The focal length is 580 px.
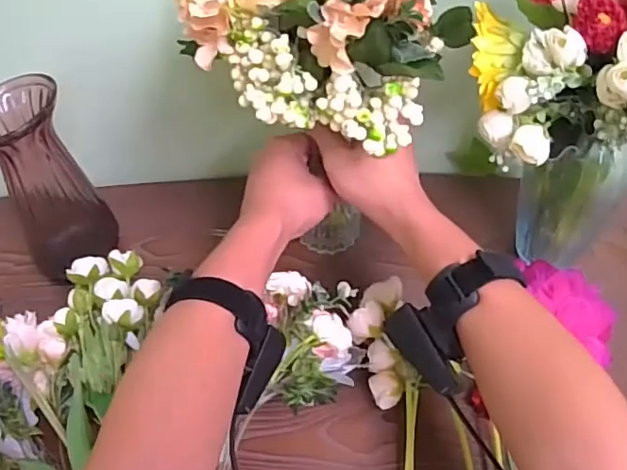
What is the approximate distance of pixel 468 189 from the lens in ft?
2.281

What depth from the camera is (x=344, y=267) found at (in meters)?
0.579

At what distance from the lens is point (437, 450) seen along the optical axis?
0.458 meters

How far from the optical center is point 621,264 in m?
0.583

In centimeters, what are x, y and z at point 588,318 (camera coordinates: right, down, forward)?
(24.2, 6.8, 46.5)

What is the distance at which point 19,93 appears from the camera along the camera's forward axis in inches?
19.19

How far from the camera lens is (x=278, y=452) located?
1.529 feet

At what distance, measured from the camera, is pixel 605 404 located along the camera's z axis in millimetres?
263

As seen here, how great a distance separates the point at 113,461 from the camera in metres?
0.266

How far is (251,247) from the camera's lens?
1.333 ft
